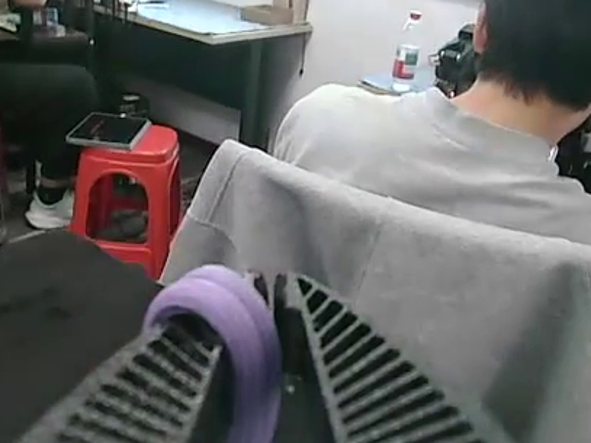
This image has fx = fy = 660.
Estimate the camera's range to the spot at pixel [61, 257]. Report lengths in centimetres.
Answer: ~83.2 cm
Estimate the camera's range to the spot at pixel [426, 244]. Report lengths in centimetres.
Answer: ~66.6 cm
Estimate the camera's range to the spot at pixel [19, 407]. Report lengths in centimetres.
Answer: ~61.0 cm
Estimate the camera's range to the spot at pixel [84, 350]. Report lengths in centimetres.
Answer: ~68.3 cm
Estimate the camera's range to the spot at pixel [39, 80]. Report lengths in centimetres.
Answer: ~210.2 cm
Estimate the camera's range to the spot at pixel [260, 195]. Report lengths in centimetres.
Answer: ~74.5 cm
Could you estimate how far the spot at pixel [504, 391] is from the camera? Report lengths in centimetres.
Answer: ~67.4 cm
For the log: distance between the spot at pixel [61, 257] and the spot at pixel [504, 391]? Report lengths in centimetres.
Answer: ~53.8 cm
